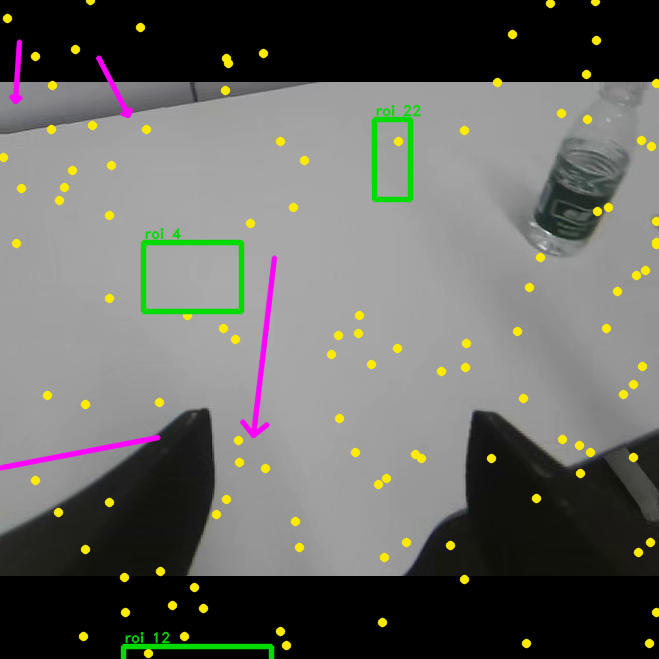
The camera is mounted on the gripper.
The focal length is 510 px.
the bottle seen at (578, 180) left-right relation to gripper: Right
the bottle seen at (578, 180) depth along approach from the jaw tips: 0.364 metres
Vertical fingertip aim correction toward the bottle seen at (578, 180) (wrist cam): Up
